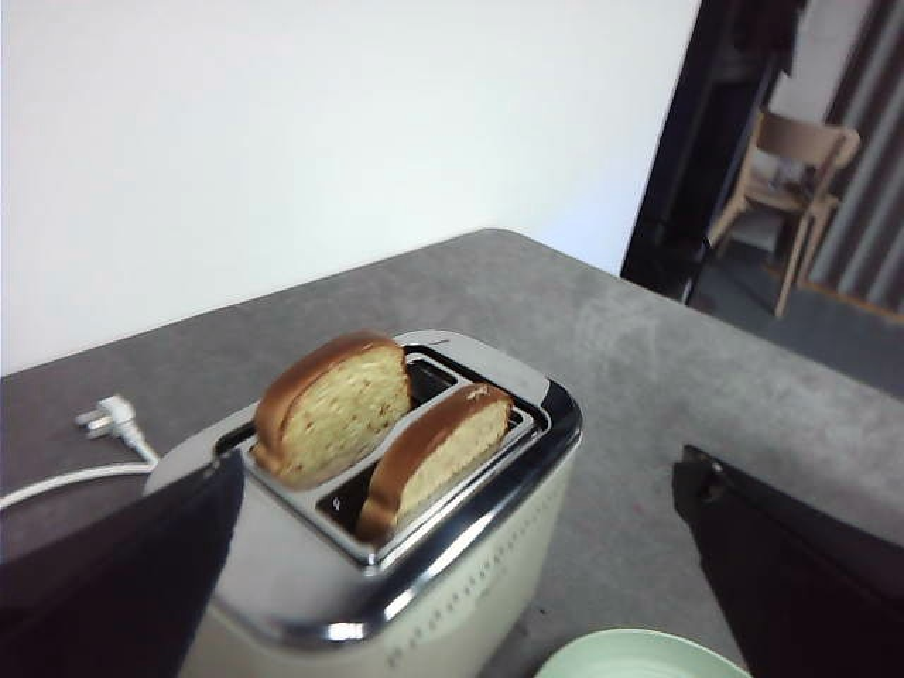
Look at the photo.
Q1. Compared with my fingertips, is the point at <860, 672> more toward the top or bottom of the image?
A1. The point at <860, 672> is closer to the bottom edge than the fingertips.

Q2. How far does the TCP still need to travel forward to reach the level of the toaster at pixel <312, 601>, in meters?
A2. About 0.114 m along the axis.

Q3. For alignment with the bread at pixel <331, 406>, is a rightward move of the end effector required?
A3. no

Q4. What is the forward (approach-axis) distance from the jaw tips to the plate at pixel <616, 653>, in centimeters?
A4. 24.5 cm forward.

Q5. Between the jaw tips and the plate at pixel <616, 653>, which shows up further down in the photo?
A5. The plate at pixel <616, 653> is further down in the photo.

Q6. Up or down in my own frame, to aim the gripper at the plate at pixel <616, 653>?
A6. The gripper should go down.

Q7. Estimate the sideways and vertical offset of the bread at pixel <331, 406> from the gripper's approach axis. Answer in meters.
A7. You'd move 0.074 m left and 0.088 m down.

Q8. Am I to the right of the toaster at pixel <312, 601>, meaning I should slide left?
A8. yes

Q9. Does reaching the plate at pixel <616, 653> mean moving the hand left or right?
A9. Right, no doubt.

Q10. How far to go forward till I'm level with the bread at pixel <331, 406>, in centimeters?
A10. About 21.4 cm along the axis.

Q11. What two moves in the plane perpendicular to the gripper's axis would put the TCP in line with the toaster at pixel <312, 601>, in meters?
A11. Move 0.065 m left and 0.130 m down.

